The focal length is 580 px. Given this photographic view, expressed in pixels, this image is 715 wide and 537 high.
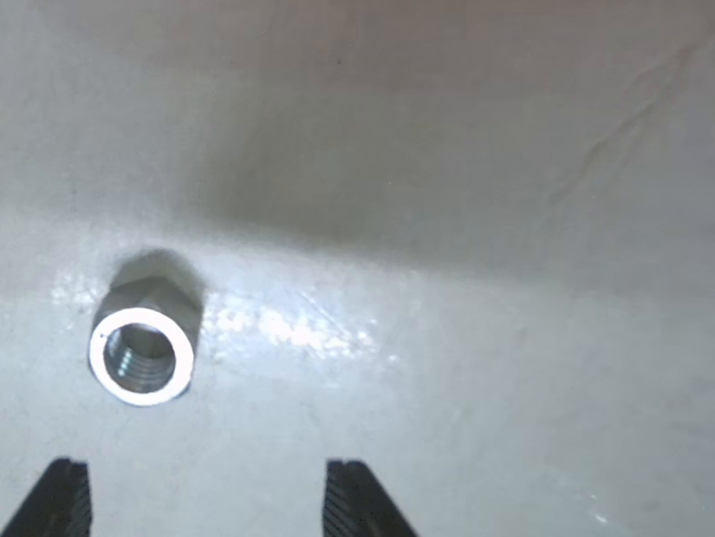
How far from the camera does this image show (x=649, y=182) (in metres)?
0.141

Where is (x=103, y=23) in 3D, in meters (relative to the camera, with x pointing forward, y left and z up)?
(0.110, 0.053, 0.048)

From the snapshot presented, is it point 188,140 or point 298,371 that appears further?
point 298,371

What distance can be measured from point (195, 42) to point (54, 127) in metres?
0.037

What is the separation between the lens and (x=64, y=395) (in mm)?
144

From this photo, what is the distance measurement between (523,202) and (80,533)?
0.346 ft

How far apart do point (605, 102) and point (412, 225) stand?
0.044 metres

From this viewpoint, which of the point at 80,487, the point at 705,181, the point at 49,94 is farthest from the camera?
the point at 705,181

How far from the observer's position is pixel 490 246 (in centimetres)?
14.2

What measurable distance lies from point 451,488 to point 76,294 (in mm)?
104

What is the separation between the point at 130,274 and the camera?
134 millimetres

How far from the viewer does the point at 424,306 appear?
0.480 ft

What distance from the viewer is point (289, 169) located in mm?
129

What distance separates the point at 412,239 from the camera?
0.139 meters

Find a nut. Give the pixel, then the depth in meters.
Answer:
[142, 355], 0.136 meters

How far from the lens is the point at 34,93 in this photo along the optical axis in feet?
0.372

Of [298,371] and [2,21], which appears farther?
[298,371]

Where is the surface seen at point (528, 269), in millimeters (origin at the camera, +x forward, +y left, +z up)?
(146, -36, 1)
